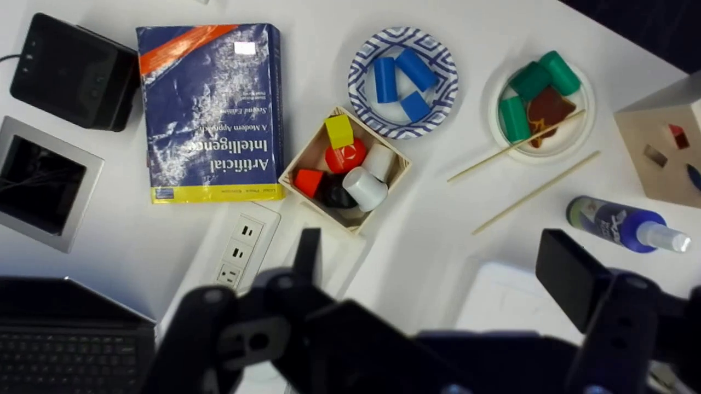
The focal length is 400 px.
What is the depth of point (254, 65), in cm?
54.6
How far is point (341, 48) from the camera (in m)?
0.590
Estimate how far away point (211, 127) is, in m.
0.558
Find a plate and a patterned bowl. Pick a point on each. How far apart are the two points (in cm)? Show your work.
Plate: at (585, 118), depth: about 57.9 cm
Patterned bowl: at (448, 82), depth: about 56.0 cm
Offset in the image plane: about 20.7 cm
Depth offset = 57.9 - 56.0 = 1.9 cm
Straight-line distance = sqrt(offset in the image plane^2 + depth offset^2) = sqrt(20.7^2 + 1.9^2) = 20.8 cm
